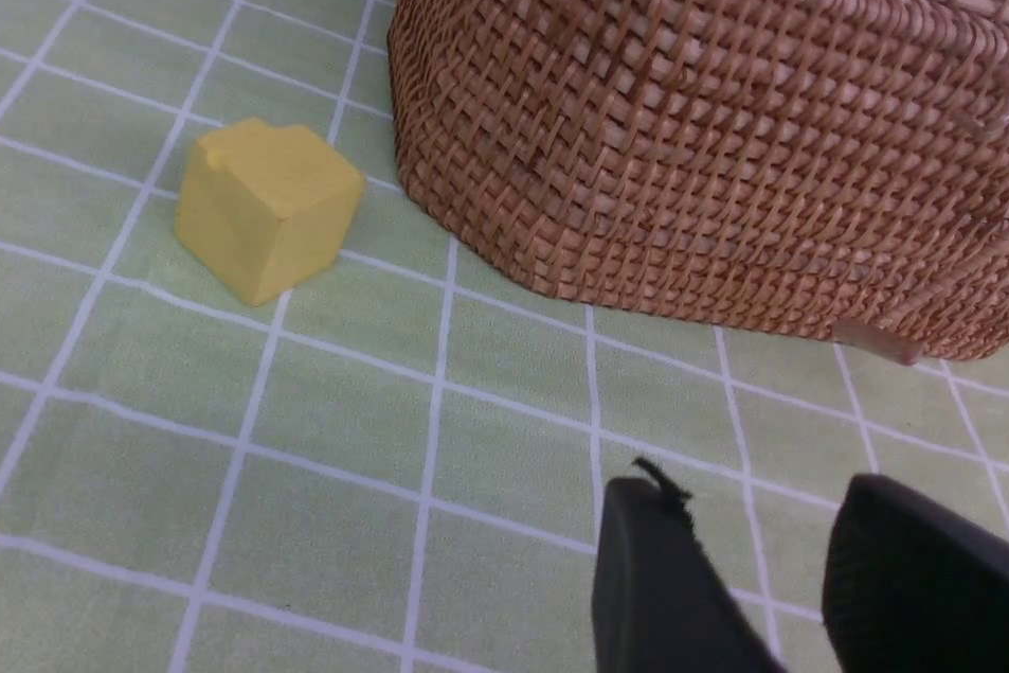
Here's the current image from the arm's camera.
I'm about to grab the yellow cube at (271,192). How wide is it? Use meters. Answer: ~0.052 m
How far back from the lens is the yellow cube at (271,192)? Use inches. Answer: ~9.7 in
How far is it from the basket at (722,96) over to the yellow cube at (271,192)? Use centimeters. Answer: ~12.3 cm
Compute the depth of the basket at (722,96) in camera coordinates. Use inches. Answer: ~10.1 in
